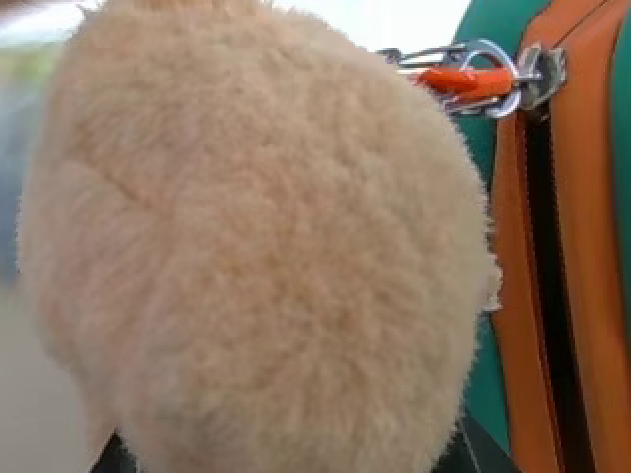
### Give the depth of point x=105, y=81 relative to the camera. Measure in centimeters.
7.0 cm

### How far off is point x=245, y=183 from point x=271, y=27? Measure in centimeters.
1.7 cm

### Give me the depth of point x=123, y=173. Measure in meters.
0.066 m

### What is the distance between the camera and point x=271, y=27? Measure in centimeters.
7.0 cm

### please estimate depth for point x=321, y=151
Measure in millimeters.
63 mm

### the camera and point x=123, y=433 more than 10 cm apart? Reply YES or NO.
NO

